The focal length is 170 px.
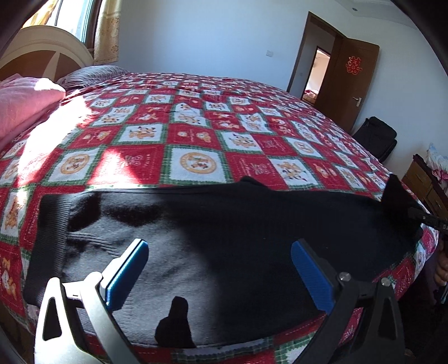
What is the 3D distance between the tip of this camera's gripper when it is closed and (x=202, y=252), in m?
0.027

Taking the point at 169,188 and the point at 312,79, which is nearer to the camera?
the point at 169,188

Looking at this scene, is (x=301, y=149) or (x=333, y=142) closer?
(x=301, y=149)

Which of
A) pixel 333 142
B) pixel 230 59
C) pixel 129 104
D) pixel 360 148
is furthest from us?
pixel 230 59

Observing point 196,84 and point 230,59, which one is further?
point 230,59

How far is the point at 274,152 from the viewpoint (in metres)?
0.327

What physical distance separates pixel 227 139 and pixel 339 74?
3.020 metres

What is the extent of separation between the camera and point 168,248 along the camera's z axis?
13.9 centimetres

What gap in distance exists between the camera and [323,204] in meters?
0.210

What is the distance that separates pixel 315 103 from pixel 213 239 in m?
3.428

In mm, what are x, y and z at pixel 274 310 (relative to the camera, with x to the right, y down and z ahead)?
(48, 104, 118)

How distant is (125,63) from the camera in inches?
58.64

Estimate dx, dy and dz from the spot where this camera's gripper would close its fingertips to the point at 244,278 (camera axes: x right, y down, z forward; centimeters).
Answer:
(2.3, 4.1, 0.5)

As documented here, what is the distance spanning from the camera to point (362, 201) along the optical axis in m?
0.238

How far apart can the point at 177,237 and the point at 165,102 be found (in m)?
0.430

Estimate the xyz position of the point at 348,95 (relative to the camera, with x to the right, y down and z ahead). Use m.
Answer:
(1.986, -1.459, 1.737)

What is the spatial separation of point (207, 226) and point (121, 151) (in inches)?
6.97

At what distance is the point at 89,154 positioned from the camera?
0.675 feet

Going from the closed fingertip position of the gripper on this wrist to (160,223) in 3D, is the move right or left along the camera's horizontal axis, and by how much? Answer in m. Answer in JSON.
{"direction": "left", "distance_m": 0.053}

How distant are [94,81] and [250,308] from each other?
1.241 meters

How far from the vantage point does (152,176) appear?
19.9 centimetres

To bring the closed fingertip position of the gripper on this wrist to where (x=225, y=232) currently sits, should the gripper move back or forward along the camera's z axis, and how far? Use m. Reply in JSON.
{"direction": "forward", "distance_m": 0.028}

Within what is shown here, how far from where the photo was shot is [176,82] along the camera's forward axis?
28.86 inches

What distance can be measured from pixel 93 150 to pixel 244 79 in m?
1.552

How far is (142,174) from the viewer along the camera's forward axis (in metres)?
0.198

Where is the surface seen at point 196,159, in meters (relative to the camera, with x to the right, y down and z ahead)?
(-0.033, -0.045, 0.242)

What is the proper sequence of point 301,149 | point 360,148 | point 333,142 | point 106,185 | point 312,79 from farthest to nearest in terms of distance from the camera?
1. point 312,79
2. point 360,148
3. point 333,142
4. point 301,149
5. point 106,185
